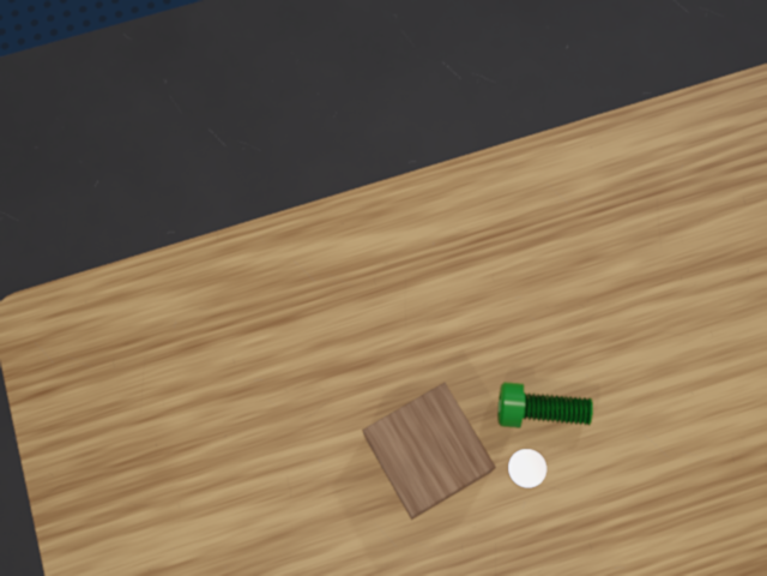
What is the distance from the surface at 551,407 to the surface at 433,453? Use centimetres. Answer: 7
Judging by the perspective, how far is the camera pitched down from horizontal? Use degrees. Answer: 74
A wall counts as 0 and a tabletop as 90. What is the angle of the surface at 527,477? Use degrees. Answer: 90
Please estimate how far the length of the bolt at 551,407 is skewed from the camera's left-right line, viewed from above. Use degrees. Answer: 5
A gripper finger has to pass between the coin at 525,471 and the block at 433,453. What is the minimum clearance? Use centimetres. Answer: 1
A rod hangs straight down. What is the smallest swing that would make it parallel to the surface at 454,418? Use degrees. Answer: 90
